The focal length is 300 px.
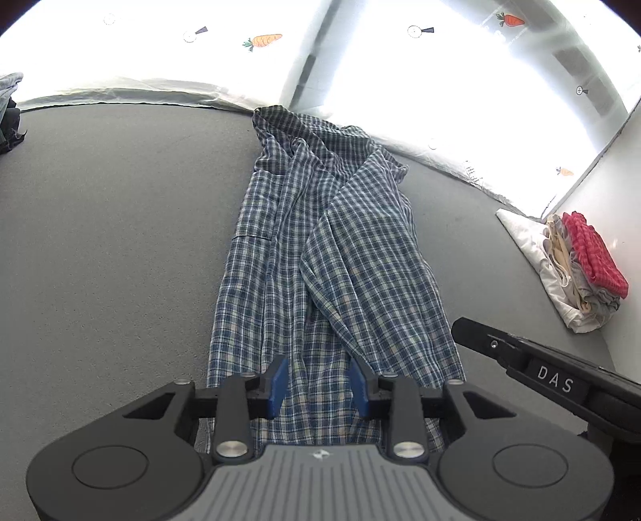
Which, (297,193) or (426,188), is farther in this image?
(426,188)

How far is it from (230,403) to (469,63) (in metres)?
0.672

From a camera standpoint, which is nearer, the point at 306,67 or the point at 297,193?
the point at 297,193

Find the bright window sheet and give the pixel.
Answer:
[440, 93]

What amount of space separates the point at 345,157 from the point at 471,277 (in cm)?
27.4

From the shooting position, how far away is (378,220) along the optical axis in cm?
30.7

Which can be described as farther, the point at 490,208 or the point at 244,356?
the point at 490,208

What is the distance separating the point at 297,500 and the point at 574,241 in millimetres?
743

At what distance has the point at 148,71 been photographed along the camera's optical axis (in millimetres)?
384

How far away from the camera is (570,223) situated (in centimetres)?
49.1

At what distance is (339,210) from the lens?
0.315m

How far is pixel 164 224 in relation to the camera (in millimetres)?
273

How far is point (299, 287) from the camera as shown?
0.264 metres

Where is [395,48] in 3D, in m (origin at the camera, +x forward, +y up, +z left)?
(0.396, 0.443, -0.139)

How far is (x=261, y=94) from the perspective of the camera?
474 mm

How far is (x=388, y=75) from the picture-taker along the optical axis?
1.470 ft

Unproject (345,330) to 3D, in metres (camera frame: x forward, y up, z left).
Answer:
(0.235, -0.029, -0.021)

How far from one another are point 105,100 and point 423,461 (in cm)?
68.2

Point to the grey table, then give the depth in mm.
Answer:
(120, 249), 238 mm
